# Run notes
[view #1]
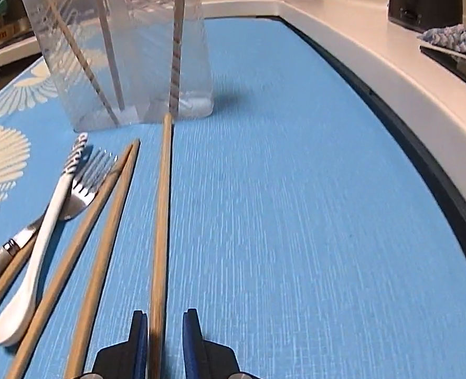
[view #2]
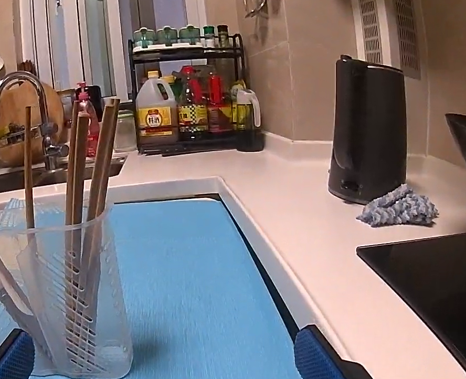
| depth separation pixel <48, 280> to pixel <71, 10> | 909 mm |
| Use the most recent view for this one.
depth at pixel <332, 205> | 536 mm |
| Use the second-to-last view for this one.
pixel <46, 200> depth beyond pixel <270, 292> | 60 mm |
